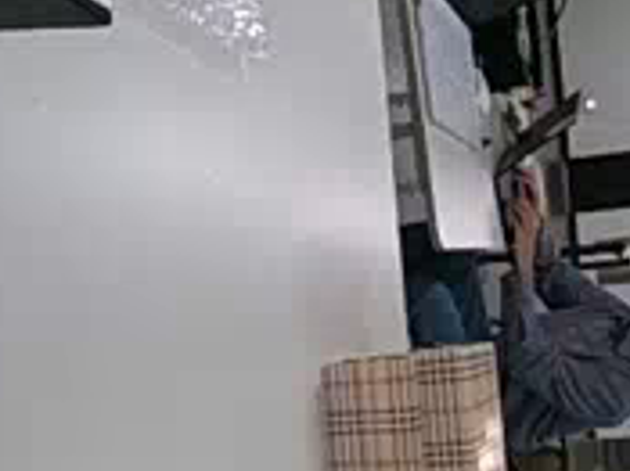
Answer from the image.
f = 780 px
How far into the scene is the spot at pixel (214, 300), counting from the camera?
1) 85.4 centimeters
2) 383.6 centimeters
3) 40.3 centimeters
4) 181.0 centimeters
3) 40.3 centimeters
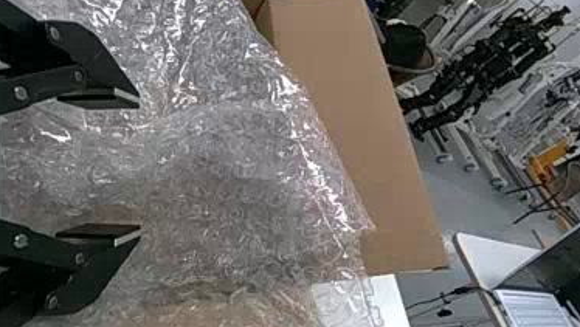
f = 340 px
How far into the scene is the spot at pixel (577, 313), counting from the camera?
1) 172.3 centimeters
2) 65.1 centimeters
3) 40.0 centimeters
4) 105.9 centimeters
4) 105.9 centimeters
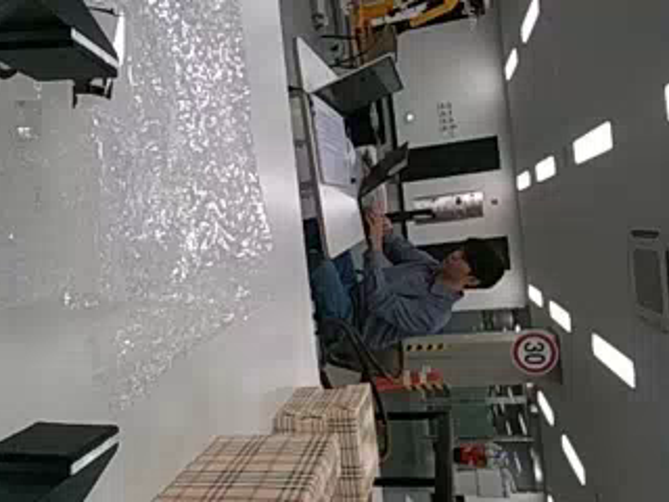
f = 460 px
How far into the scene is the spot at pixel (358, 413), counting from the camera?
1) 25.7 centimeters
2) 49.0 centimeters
2) 49.0 centimeters
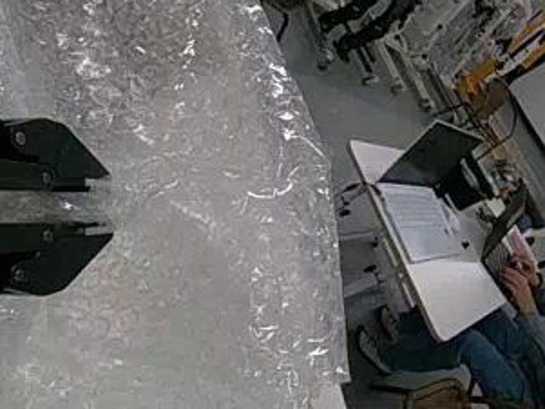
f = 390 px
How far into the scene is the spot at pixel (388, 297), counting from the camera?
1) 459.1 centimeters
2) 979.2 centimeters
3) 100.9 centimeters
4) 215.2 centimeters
4) 215.2 centimeters
